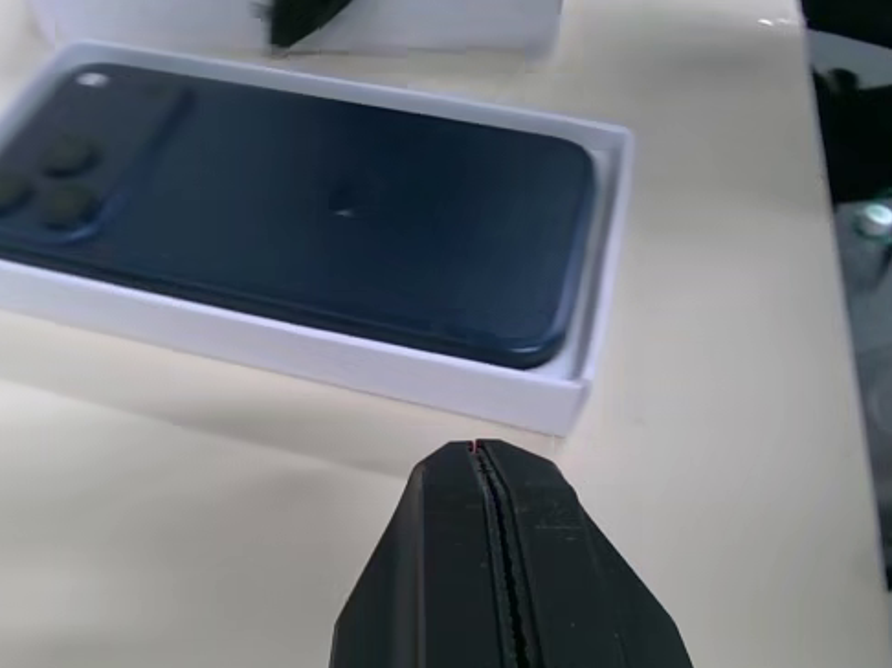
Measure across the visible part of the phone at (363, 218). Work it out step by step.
Real span ~ 14.9 cm
Edges: (5, 147), (583, 262)
Apparent span = sqrt((583 - 5)**2 + (262 - 147)**2) = 589 px
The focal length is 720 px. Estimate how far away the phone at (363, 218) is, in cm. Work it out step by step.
Depth = focal length * real span / apparent span = 720 * 14.9 / 589 = 18.2 cm
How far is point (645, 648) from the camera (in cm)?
6.2
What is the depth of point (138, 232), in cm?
16.8
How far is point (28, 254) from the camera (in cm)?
16.7
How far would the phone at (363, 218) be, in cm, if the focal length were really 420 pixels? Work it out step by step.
Depth = focal length * real span / apparent span = 420 * 14.9 / 589 = 10.6 cm
